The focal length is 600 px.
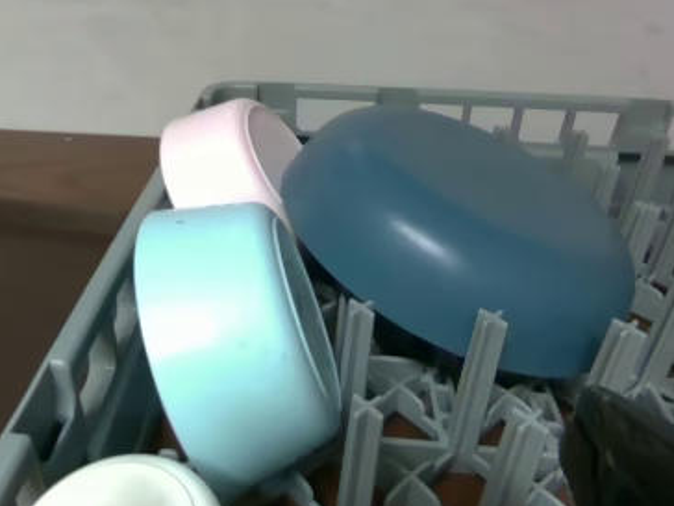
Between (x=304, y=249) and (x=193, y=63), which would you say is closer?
(x=304, y=249)

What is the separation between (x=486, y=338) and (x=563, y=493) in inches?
3.41

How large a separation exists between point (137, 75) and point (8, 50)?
0.137 metres

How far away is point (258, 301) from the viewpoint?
20.5 cm

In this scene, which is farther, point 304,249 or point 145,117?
point 145,117

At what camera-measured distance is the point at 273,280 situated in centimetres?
21.0

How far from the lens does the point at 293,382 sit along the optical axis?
0.679 feet

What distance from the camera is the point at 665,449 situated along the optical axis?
8.1 centimetres

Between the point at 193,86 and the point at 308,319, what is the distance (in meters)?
0.425

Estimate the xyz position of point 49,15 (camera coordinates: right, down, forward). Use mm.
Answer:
(-282, -233, 547)

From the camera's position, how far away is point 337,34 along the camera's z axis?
560mm

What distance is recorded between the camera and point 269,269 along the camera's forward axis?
0.212 meters

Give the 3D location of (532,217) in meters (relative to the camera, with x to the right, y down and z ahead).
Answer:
(0.095, -0.018, 0.311)

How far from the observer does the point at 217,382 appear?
19.8cm

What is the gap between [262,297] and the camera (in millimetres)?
206

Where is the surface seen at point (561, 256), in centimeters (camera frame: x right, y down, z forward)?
(10.3, 0.1, 29.3)

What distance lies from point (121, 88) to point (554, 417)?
49.2 centimetres

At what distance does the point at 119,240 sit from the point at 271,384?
0.112 m

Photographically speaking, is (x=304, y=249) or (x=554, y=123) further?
(x=554, y=123)

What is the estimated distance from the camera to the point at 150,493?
160mm

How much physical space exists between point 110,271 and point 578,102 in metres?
0.383

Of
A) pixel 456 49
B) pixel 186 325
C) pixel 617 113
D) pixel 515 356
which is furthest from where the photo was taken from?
pixel 456 49

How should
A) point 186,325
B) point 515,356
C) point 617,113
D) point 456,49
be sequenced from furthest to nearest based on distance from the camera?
point 456,49 → point 617,113 → point 515,356 → point 186,325
